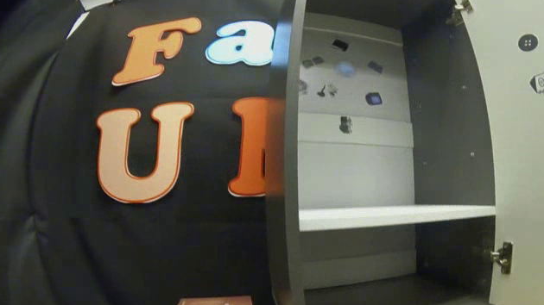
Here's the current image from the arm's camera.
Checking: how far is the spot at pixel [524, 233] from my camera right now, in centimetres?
The camera is 26.3 centimetres from the spot at pixel [524, 233].
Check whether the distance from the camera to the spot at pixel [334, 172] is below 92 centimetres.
Yes
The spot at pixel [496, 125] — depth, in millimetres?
The depth is 357 millimetres.
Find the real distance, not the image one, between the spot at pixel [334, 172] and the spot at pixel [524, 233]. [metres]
It comes to 0.415 metres.
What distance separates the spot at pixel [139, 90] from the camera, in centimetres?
Approximately 79.0 centimetres.
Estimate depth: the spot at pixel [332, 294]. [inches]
It's about 18.8 inches away.
